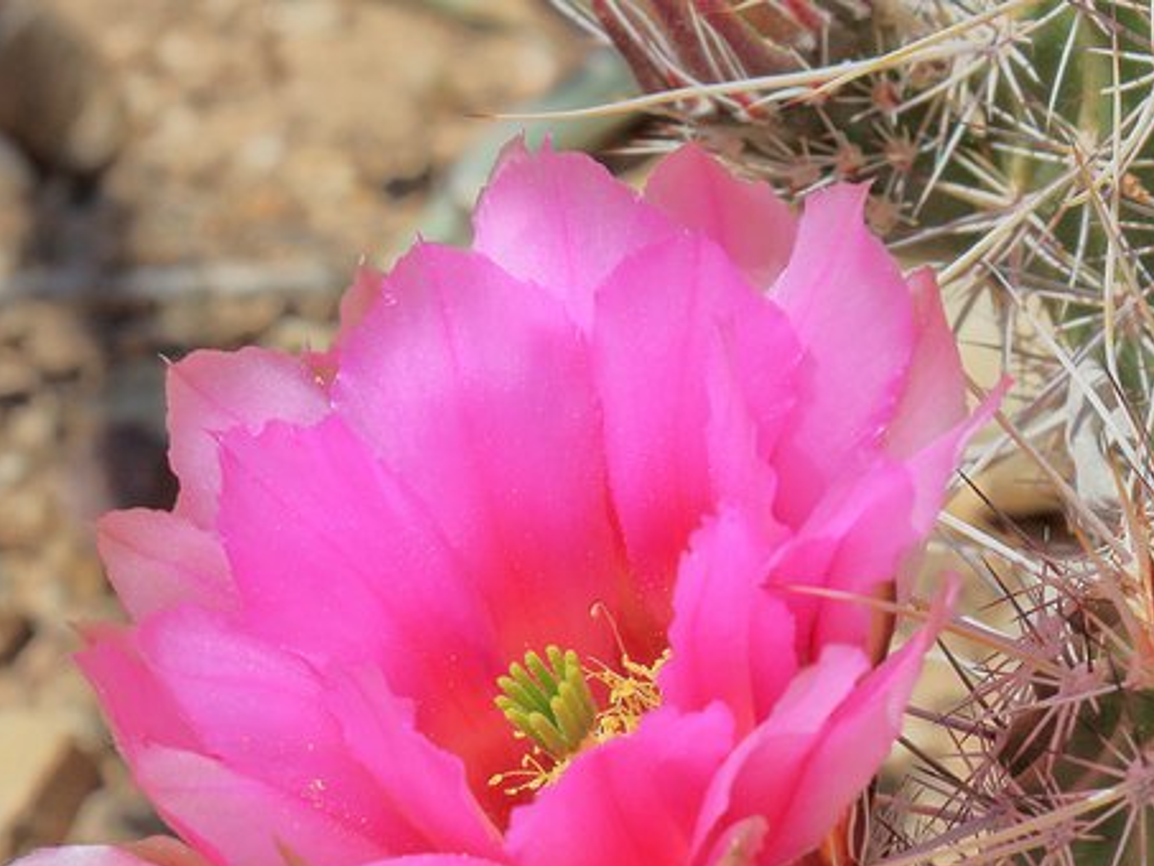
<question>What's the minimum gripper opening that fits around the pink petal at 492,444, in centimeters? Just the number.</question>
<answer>1.4</answer>
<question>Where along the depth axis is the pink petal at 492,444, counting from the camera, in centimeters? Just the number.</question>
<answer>25.9</answer>
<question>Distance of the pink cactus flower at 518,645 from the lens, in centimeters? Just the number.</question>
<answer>26.5</answer>
